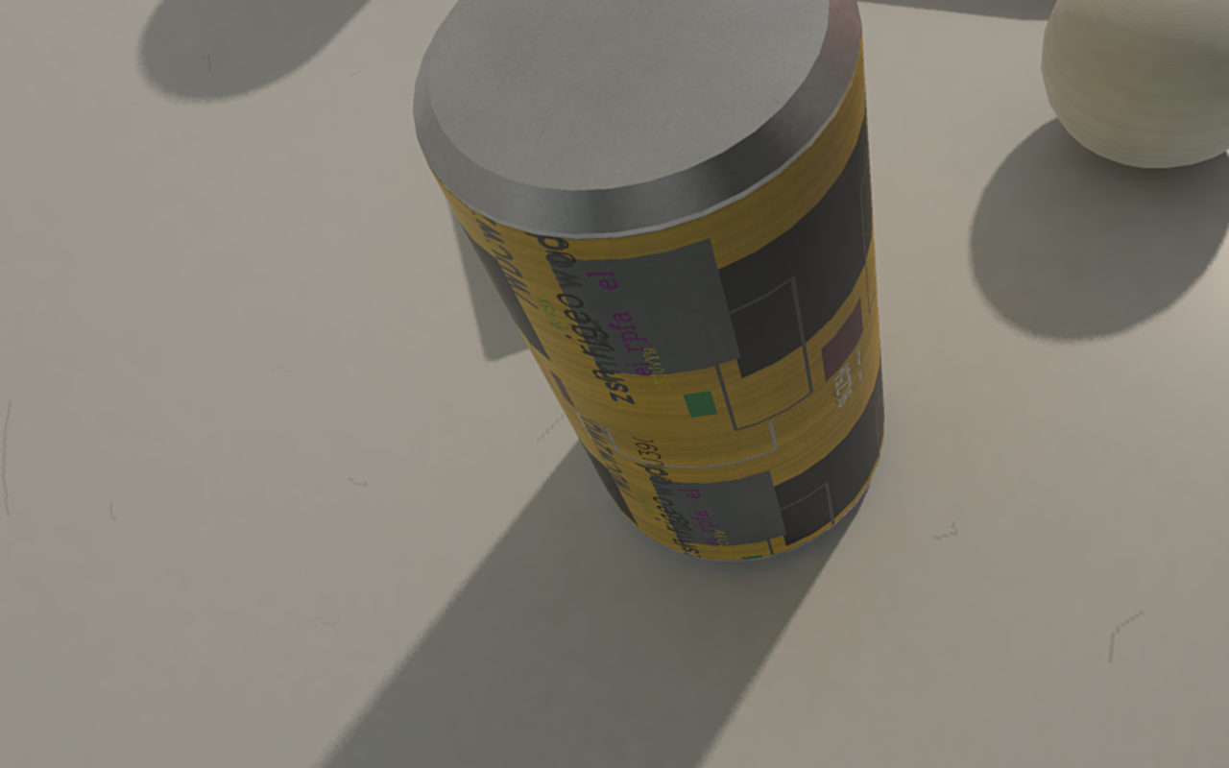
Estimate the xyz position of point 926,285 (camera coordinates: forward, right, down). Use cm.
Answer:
(26.8, 7.5, -2.4)

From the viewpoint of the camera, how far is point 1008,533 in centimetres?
23.2

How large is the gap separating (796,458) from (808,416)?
0.040ft

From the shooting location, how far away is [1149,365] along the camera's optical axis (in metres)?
0.244

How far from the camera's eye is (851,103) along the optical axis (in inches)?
5.93

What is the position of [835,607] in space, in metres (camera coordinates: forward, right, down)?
(0.233, 0.046, 0.047)

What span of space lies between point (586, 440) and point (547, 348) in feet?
0.126

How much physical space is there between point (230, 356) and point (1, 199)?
0.125 m

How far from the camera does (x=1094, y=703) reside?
0.694 feet

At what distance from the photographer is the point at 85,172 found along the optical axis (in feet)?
1.195

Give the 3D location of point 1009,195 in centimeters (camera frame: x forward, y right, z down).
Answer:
(27.5, 9.8, -4.7)

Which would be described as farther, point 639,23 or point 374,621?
point 374,621

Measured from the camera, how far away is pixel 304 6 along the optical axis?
383mm

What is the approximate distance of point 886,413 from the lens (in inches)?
9.95

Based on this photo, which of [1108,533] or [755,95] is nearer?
[755,95]

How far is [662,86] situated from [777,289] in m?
0.034

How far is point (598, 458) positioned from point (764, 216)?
84 millimetres

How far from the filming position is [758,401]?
18.4cm

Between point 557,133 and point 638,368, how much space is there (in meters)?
0.040

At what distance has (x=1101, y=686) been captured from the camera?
0.213 meters

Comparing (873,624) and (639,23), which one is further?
(873,624)

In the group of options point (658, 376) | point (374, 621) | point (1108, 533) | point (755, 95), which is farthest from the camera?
point (374, 621)

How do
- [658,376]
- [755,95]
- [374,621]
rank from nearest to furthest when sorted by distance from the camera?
[755,95], [658,376], [374,621]
